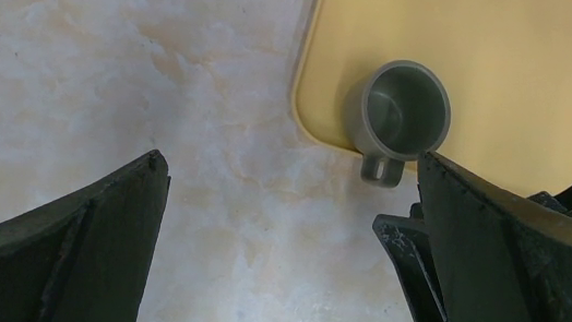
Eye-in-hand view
Q: Check the distance from my fingertips to the yellow tray at pixel (526,40).
[A] 108 mm [B] 186 mm [C] 320 mm [D] 63 mm
A: [C] 320 mm
Q: Does the end effector have to travel left to line up with the smaller grey-green cup at pixel (397,109)?
[A] No [B] Yes
A: [A] No
Q: Estimate how much forward motion is left before the fingertips come level with the smaller grey-green cup at pixel (397,109).
[A] 128 mm [B] 242 mm
A: [A] 128 mm
